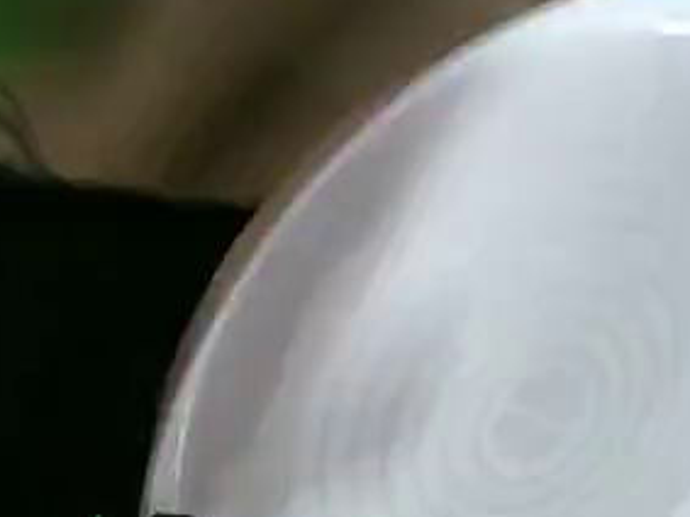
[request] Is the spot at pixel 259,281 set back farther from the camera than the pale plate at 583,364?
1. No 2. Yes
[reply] 1
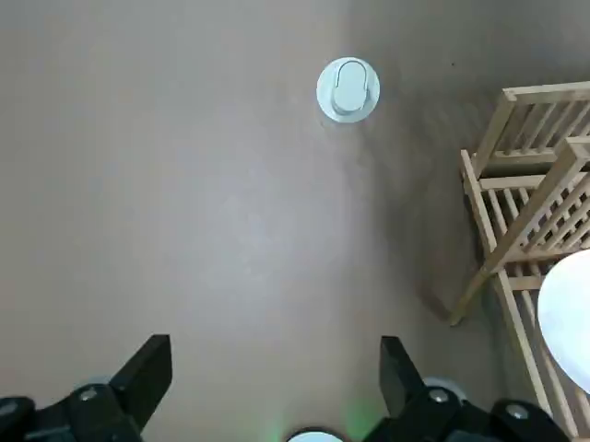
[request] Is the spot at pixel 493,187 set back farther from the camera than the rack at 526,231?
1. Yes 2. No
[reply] 1
